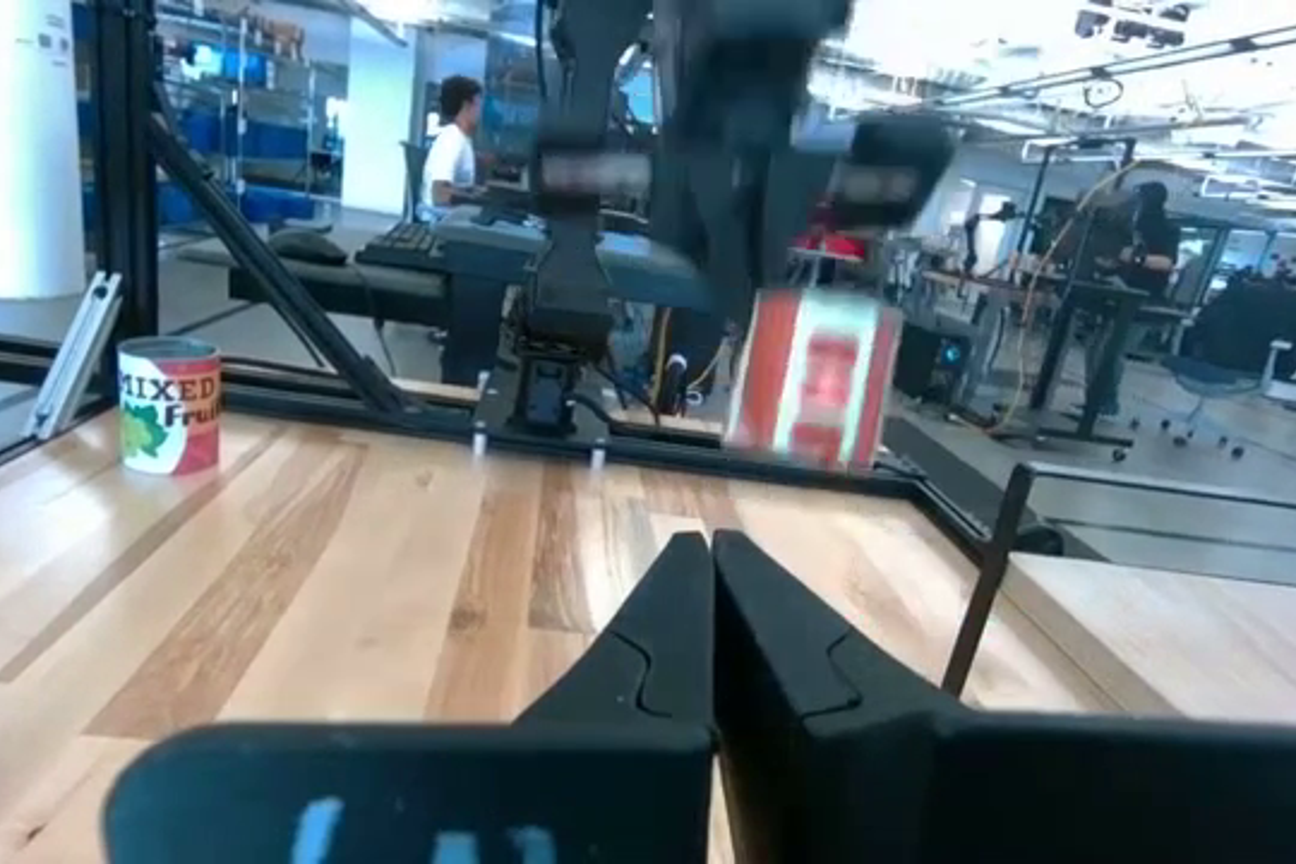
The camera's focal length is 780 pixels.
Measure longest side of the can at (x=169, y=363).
10.1 cm.
